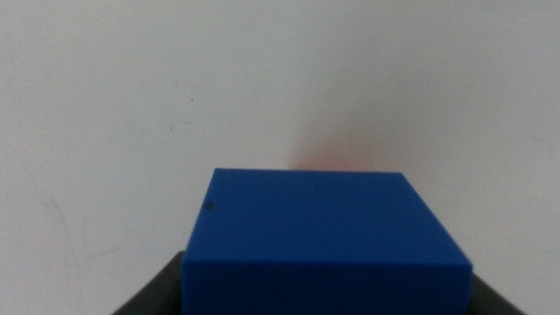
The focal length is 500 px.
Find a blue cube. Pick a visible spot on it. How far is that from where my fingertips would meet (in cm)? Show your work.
Where the fingertips would meet: pixel (312, 290), depth: about 11.9 cm
Blue cube: pixel (324, 252), depth: about 10.2 cm
Forward = object depth - fingertip depth = 10.2 - 11.9 = -1.7 cm
Right of the fingertips: about 0.2 cm
Down from the fingertips: about -1.2 cm
Total distance = sqrt(forward^2 + right^2 + down^2) = sqrt((-1.7)^2 + 0.2^2 + (-1.2)^2) = 2.1 cm
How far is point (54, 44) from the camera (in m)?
0.268
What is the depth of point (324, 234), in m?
0.112
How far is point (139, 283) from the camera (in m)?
0.267
